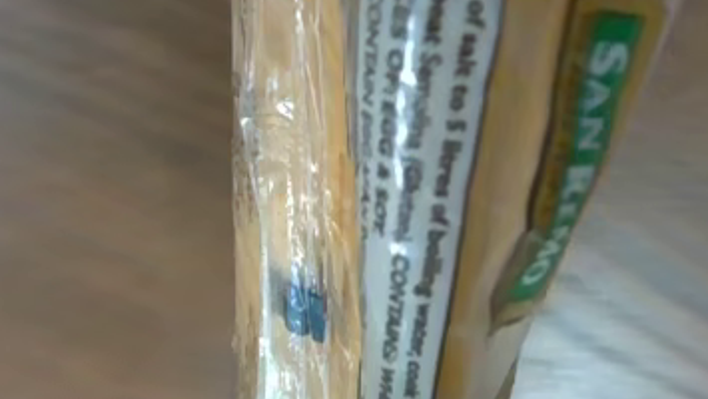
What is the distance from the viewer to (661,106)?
0.410ft

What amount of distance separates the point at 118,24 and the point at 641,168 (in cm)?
10.6

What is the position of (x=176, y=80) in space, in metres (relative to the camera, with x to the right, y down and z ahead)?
(-0.033, -0.023, 0.127)

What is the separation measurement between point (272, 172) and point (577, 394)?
0.096 meters

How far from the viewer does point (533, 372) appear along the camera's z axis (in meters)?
0.153

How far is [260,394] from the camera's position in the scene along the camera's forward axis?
14.3 centimetres

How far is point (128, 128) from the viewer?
0.131 m

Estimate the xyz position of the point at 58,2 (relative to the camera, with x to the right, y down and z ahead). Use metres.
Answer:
(-0.053, -0.035, 0.121)

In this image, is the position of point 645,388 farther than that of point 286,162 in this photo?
Yes

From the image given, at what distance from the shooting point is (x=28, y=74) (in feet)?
0.418

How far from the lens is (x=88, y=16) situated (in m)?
0.122

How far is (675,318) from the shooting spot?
14.5cm

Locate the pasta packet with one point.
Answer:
[419, 142]

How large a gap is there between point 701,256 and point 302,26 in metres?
0.101

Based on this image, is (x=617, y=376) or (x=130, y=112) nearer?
(x=130, y=112)

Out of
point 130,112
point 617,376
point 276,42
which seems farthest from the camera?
point 617,376

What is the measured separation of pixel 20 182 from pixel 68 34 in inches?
1.31

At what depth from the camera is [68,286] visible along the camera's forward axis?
0.482 ft
